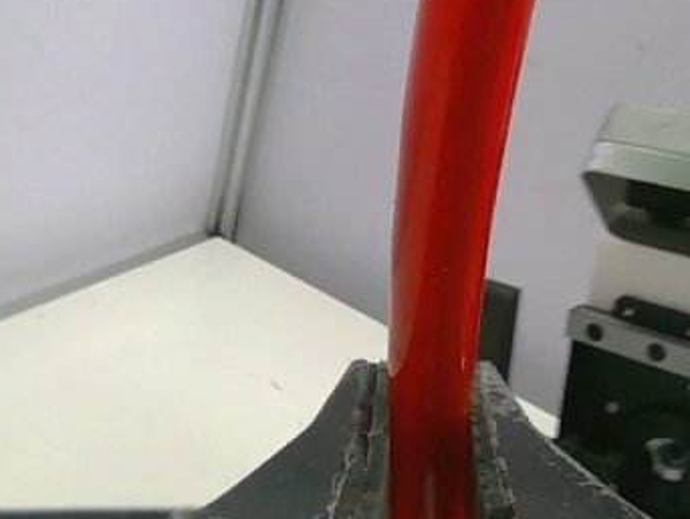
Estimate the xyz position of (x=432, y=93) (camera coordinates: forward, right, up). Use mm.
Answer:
(93, 10, 19)

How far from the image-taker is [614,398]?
0.24m

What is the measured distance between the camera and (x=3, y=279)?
699mm

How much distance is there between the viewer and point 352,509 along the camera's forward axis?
8.0cm

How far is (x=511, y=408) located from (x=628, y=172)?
0.351 feet

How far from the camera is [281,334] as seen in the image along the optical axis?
0.74 metres

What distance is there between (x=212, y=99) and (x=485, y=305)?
650mm

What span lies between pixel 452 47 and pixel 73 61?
2.078 ft

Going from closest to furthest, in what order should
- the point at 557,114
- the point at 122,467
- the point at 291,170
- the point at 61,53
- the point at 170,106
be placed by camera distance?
1. the point at 122,467
2. the point at 61,53
3. the point at 557,114
4. the point at 170,106
5. the point at 291,170

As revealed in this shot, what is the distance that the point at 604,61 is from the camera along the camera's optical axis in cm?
66.0

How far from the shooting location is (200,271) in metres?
0.81

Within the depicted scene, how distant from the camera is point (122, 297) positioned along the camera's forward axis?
740 millimetres

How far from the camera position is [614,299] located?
23.9 centimetres

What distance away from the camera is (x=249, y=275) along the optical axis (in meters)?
0.82

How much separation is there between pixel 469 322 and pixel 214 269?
72.8cm

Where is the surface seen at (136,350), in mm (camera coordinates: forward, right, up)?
(675, -171, -76)

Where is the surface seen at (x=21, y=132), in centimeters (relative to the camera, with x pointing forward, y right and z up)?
(65.2, -25.2, 9.9)

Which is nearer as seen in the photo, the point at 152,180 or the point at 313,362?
the point at 313,362

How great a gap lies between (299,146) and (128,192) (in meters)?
0.18

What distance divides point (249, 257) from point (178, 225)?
0.278 ft

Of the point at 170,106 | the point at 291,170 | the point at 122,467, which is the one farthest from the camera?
the point at 291,170

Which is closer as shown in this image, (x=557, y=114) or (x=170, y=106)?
(x=557, y=114)

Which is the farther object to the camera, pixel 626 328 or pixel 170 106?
pixel 170 106
